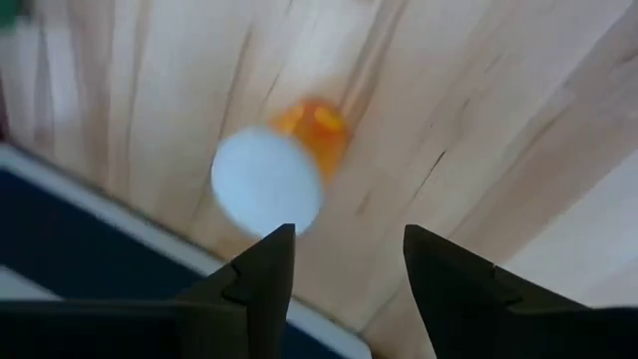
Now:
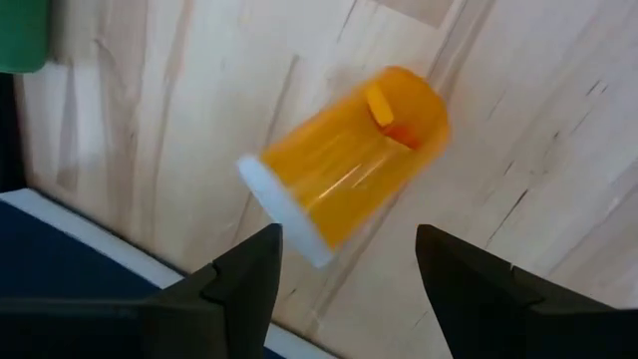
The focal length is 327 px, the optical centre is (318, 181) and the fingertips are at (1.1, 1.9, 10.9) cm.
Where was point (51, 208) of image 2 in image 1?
[28, 165]
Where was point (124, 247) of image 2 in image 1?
[102, 203]
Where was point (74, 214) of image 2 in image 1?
[51, 171]
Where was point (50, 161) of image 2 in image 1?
[25, 116]
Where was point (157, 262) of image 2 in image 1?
[132, 216]
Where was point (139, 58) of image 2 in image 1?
[109, 20]
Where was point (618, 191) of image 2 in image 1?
[514, 150]
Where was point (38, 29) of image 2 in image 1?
out of view
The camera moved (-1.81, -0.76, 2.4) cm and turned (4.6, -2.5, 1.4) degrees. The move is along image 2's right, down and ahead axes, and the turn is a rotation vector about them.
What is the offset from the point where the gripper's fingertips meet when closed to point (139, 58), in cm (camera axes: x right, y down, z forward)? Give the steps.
Same point in image 1: (109, 20)
Lens distortion: small
Corrected for the turn = (109, 20) rotated by (-4.6, 2.5, -1.4) degrees = (132, 60)
Parallax in x = 132 - 139 = -7 px, too small to triangulate
Depth by eye ~ 17.3 cm
Right of the camera ~ -9.6 cm
Down from the camera ~ -6.6 cm
Offset = (right, down, depth) - fingertips = (-9.6, -6.6, 17.3) - (1.1, 1.9, 10.9) = (-10.7, -8.5, 6.4) cm
Would the fingertips close on that exact spot? no
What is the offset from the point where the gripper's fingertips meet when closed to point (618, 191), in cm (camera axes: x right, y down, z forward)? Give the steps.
Same point in image 1: (514, 150)
Lens distortion: small
Corrected for the turn = (514, 150) rotated by (-4.6, 2.5, -1.4) degrees = (532, 171)
Parallax in x = 532 - 618 = -86 px
Pixels from centre = 532 - 318 = 214 px
Depth = (focal length * move right - pixels from centre * move ahead) / parallax = (327 * (-1.81) - 214 * 2.4) / (-86) = (-591.87 - 513.6) / (-86) = -1105.47 / (-86) = 12.9 cm
Right of the camera = (x - centre x) * depth / focal length = (618 - 318) * 12.9 / 327 = 11.8 cm
Down from the camera = (y - centre y) * depth / focal length = (191 - 181) * 12.9 / 327 = 0.4 cm
Offset = (right, down, depth) - fingertips = (11.8, 0.4, 12.9) - (1.1, 1.9, 10.9) = (10.7, -1.5, 2.0) cm
Would the fingertips close on that exact spot? no
